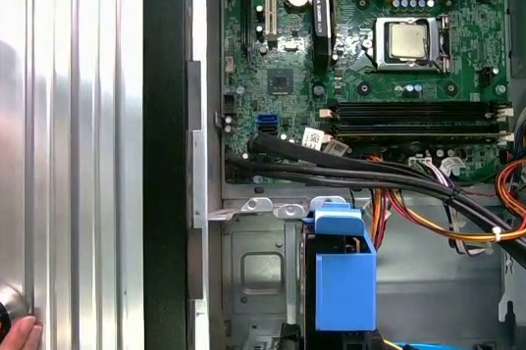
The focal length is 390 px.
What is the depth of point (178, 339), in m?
0.166
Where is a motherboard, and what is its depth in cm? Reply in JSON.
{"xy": [364, 49], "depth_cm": 33.0}
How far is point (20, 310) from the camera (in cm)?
33.0
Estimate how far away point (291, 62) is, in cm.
32.8
